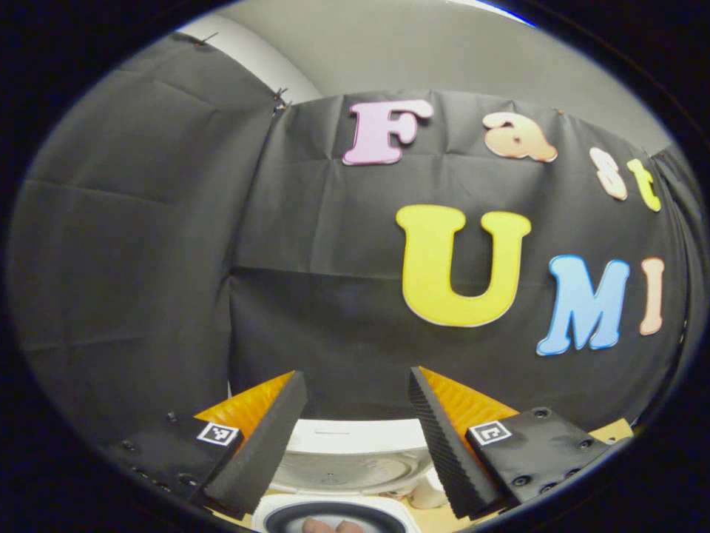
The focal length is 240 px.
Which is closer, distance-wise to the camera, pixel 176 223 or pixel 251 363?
pixel 176 223

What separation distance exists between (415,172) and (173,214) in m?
0.550

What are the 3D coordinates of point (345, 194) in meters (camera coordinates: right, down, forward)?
(-0.021, -0.187, 0.516)

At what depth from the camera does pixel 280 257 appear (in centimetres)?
53.2

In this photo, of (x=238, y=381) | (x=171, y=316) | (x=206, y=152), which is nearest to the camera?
(x=171, y=316)

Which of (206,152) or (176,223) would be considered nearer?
(176,223)

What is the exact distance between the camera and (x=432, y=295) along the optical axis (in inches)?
17.52

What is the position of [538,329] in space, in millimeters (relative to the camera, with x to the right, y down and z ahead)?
(407, 155, 391)

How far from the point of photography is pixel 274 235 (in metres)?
0.542

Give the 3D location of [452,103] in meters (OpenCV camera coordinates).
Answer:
(0.267, -0.515, 0.458)

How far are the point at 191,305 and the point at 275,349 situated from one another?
9.27 inches

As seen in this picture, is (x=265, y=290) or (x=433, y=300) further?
(x=265, y=290)

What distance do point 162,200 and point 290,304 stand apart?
1.308 ft

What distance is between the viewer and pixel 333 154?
1.772ft

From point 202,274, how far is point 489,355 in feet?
2.246

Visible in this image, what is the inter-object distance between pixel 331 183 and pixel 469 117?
42.8cm

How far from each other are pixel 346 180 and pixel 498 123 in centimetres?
43.6

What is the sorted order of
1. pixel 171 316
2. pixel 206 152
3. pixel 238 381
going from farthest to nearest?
pixel 238 381 → pixel 206 152 → pixel 171 316

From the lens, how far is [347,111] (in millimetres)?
529

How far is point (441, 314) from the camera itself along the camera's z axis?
438mm

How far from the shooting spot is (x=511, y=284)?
410 millimetres

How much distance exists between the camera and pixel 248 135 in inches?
21.37

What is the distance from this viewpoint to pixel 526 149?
0.383 metres
